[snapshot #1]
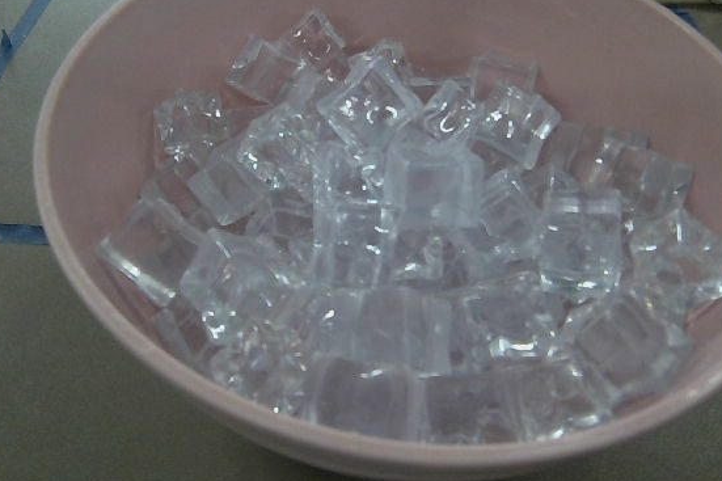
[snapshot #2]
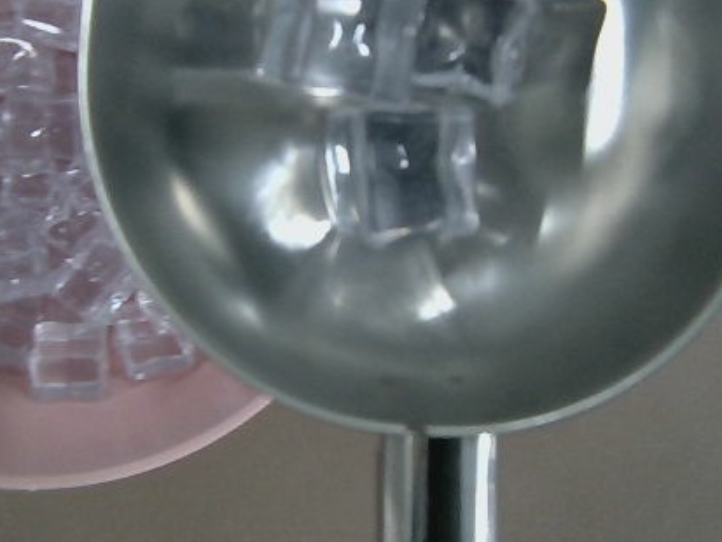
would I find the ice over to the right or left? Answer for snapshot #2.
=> left
